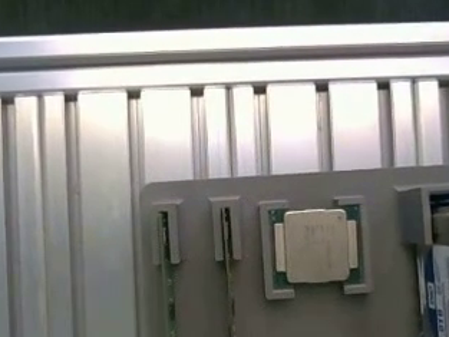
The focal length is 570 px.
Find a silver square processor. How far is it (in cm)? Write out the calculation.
Position in the image: (314, 233)
Edge pixels: (315, 209), (318, 282)
Apparent size = sqrt((318 - 315)^2 + (282 - 209)^2) = 73 px
Actual size ≈ 4.3 cm
Depth = focal length * actual size / apparent size = 570 * 4.3 / 73 = 33.6 cm
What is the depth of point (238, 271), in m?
0.346
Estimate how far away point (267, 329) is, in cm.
34.6
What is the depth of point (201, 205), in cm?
34.9
